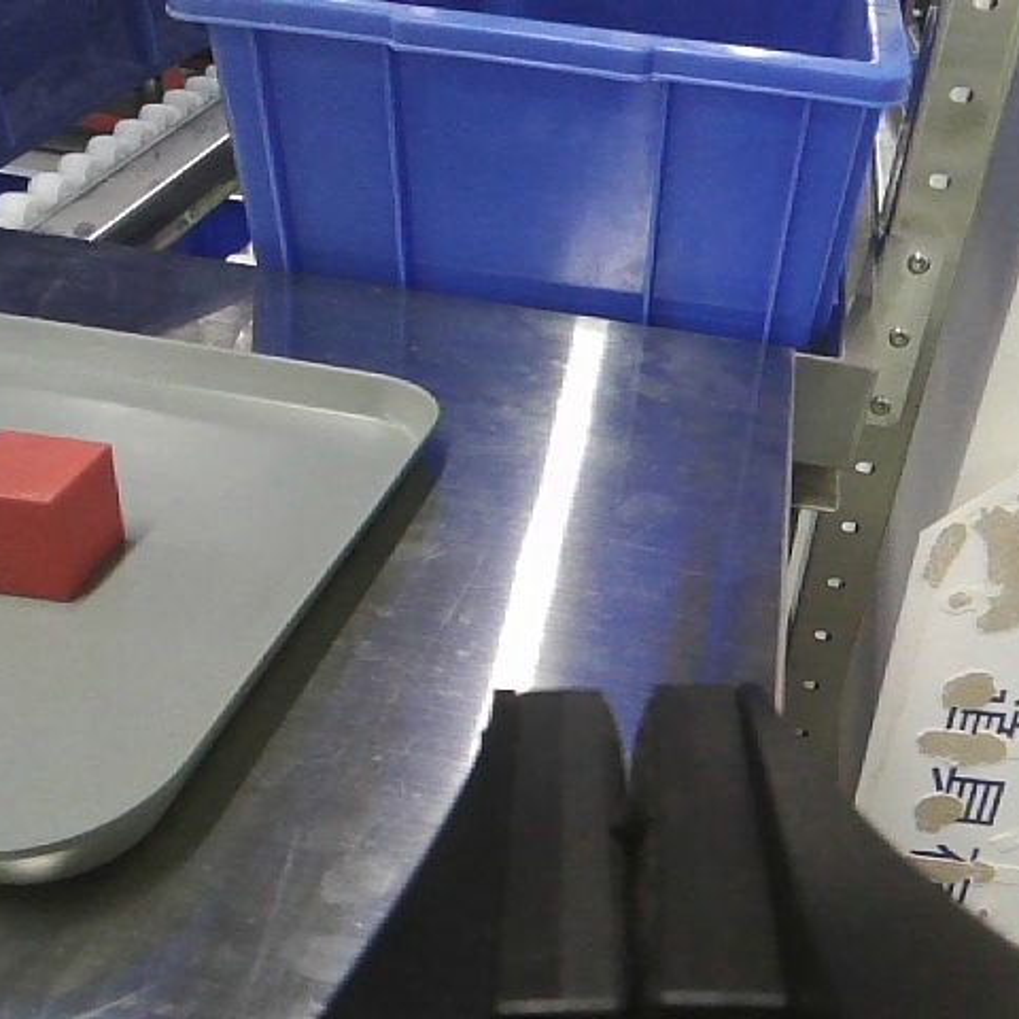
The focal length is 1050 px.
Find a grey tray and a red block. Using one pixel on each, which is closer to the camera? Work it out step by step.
Grey tray: at (255, 461), depth ≈ 39.4 cm
Red block: at (35, 508), depth ≈ 29.9 cm
Depths: 29.9 < 39.4
Answer: red block
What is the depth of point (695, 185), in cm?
50.8
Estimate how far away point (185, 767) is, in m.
0.25
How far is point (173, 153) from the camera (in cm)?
69.7
